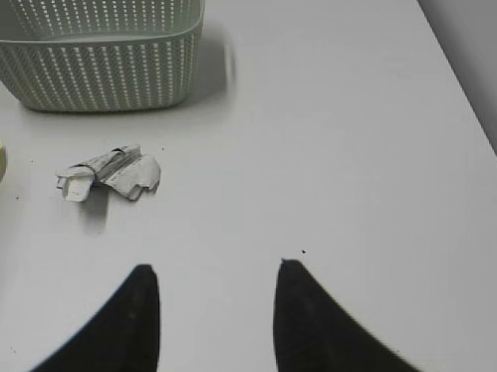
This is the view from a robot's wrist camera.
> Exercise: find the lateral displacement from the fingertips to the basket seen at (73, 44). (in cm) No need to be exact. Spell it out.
Twelve centimetres left
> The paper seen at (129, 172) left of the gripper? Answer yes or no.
Yes
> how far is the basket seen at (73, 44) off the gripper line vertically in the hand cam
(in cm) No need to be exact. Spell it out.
Two centimetres up
